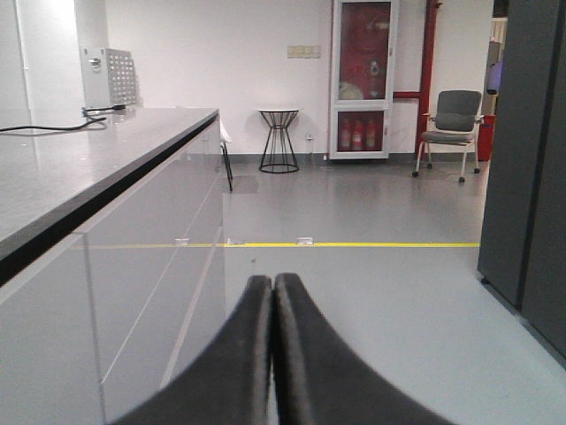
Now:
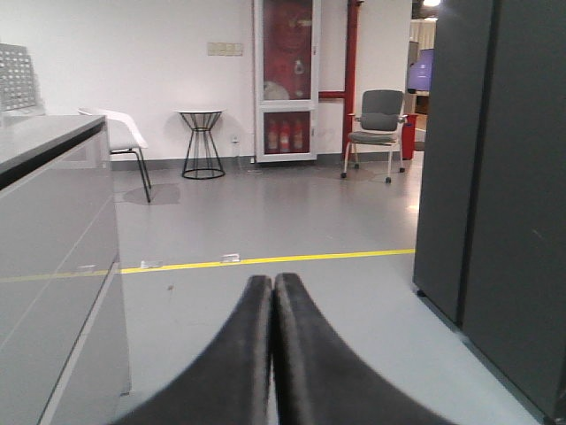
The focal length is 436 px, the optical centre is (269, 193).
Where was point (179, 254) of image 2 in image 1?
[260, 235]
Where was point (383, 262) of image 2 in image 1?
[450, 253]
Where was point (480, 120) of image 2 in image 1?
[545, 118]
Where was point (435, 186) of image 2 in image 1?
[502, 179]
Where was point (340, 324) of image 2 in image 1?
[404, 301]
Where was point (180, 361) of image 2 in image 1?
hidden
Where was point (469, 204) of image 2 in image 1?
[532, 195]
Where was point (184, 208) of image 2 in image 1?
[262, 197]
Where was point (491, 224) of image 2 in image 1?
[551, 213]
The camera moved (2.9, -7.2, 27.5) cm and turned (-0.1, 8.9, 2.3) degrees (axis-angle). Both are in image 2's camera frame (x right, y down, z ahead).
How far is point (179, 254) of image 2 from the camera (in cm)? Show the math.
Match in image 1: (260, 235)
Lens distortion: small
Without the rotation = (260, 235) rotated by (0.1, -8.9, -2.3) degrees = (193, 237)
Parallax in y = 237 - 254 = -17 px
Pixels from centre = 237 - 193 = 44 px
Depth = (focal length · move down - pixels from centre · move ahead) / parallax = (436 · (-7.2) - 44 · 27.5) / (-17) = (-3139.2 - 1210) / (-17) = -4349.2 / (-17) = 255.8 cm
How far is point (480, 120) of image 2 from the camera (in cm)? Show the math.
Match in image 1: (545, 118)
Lens distortion: small
Without the rotation = (545, 118) rotated by (0.1, -8.9, -2.3) degrees = (455, 114)
Parallax in x = 455 - 480 = -25 px
Pixels from centre = 455 - 269 = 186 px
Depth = (focal length · move right - pixels from centre · move ahead) / parallax = (436 · 2.9 - 186 · 27.5) / (-25) = (1264.4 - 5115) / (-25) = -3850.6 / (-25) = 154.0 cm
